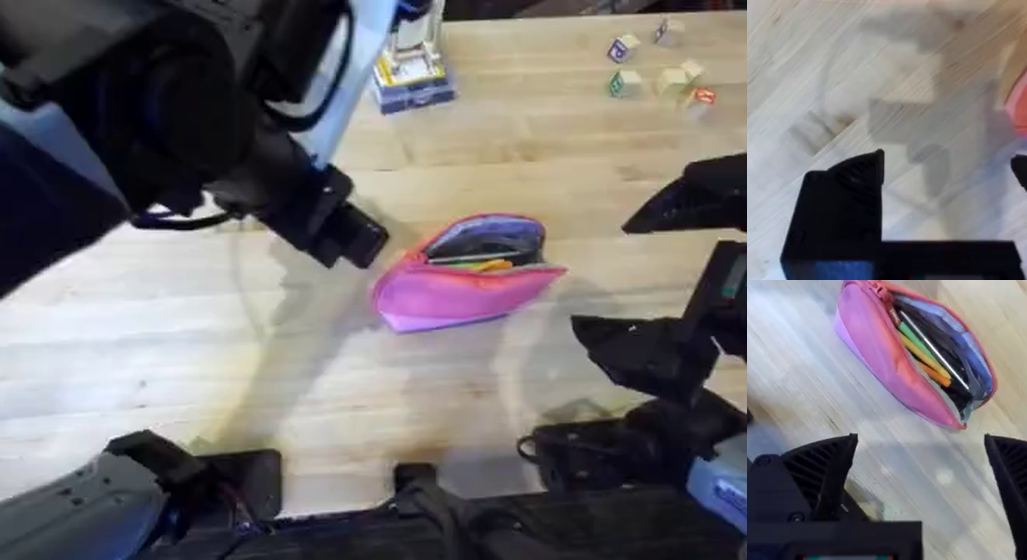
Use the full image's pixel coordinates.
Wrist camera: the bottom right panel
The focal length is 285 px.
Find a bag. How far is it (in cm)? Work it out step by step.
Position in the image: (880, 354)
Edge pixels: (878, 380), (949, 309)
Size in the image = √((949 − 878)² + (380 − 309)²) = 100 px
Physical size ≈ 12.2 cm
Depth = focal length × physical size ÷ size in the image = 285 × 12.2 ÷ 100 = 34.8 cm
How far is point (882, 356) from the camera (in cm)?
33.4
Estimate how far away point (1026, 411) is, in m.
0.421
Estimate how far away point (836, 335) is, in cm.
39.0
